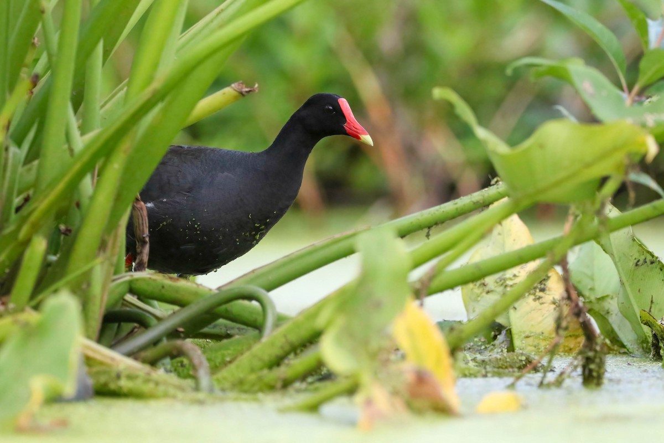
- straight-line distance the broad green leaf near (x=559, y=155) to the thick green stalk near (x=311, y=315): 21 cm
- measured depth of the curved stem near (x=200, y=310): 100 cm
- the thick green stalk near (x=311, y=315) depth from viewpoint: 94 cm
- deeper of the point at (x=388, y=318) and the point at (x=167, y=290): The point at (x=167, y=290)
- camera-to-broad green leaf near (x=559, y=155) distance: 86 cm
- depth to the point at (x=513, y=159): 86 cm
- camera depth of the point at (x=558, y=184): 88 cm
